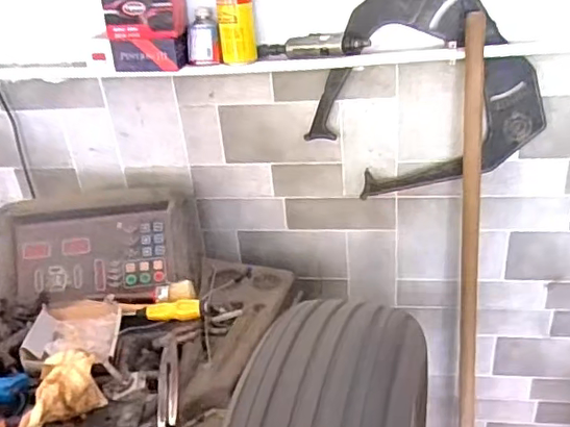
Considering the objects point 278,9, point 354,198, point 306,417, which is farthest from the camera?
point 354,198

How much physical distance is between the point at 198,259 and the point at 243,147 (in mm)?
254

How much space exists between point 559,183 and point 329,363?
0.731 m

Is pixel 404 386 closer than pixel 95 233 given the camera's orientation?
Yes

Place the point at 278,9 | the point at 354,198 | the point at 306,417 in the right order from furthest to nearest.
the point at 354,198 → the point at 278,9 → the point at 306,417

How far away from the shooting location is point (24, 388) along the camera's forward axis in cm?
92.8

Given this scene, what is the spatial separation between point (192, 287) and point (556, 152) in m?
0.760

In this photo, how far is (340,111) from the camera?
1174 mm

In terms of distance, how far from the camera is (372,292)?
4.516 feet

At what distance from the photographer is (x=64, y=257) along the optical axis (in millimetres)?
1161

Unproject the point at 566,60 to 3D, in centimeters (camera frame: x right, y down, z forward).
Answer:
(51.2, -27.8, 106.3)

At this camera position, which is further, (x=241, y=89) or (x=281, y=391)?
(x=241, y=89)

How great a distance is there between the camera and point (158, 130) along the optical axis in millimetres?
1257

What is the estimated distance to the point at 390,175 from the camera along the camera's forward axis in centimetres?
121.1

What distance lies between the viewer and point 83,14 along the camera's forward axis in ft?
4.552

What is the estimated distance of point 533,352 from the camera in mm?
1399

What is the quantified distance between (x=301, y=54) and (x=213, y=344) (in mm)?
562

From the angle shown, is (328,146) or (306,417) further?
(328,146)

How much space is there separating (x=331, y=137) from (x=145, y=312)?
496 mm

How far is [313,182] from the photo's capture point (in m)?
1.256

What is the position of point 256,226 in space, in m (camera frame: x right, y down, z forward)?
(-0.063, 0.029, 1.329)

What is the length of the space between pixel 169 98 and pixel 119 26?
18.6 cm

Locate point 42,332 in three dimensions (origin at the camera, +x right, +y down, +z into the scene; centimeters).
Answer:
(-42.0, 20.7, 103.7)
